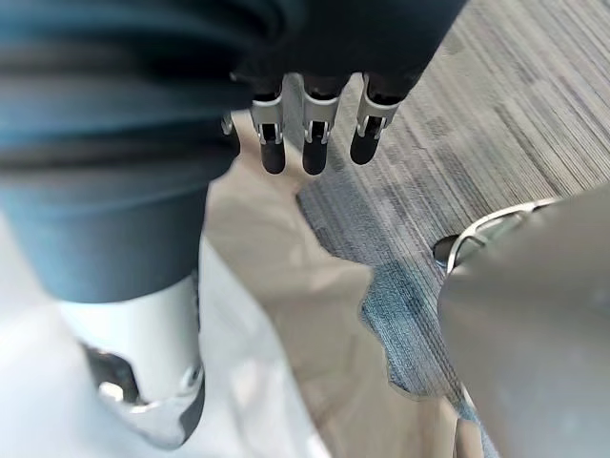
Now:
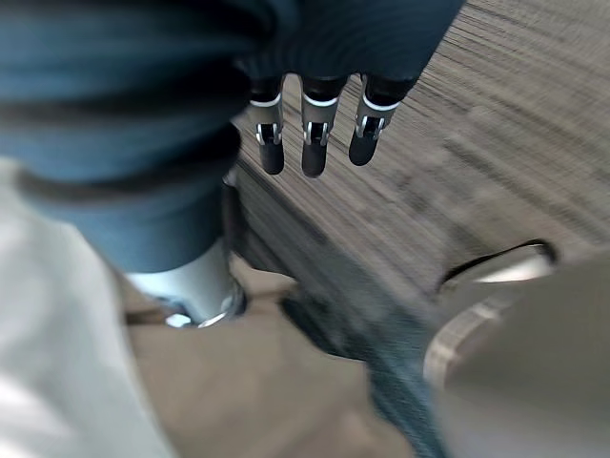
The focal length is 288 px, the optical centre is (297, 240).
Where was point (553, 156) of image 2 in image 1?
[590, 154]
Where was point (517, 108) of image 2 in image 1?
[578, 96]
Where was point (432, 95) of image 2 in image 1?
[505, 52]
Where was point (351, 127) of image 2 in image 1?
hidden
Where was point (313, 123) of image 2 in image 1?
on the gripper
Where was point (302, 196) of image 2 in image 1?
hidden
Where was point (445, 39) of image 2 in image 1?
[540, 0]
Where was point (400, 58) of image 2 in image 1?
on the gripper
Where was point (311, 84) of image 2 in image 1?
on the gripper
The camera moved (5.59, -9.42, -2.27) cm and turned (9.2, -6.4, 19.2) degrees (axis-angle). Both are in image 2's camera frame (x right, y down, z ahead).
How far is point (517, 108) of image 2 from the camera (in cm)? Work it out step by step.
Same point in image 1: (578, 96)
Lens distortion: too large to triangulate
Depth ≈ 49.5 cm
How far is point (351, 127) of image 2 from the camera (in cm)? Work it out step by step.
Same point in image 1: hidden, so can't triangulate
Depth ≈ 63.9 cm
